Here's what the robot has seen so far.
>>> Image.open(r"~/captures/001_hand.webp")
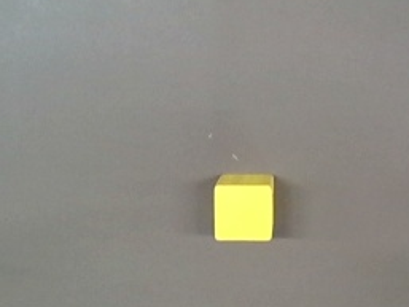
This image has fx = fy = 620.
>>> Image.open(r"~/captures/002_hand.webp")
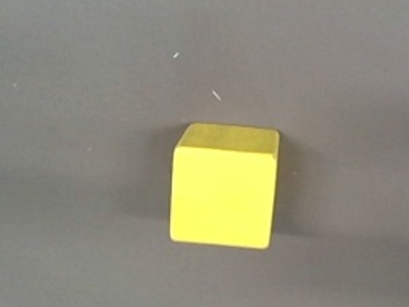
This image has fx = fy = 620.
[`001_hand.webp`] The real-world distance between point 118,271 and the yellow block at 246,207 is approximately 0.158 m.
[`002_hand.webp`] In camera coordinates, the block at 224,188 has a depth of 0.299 m.
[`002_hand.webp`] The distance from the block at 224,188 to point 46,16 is 0.135 m.
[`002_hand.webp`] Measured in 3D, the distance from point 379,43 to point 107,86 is 0.149 m.
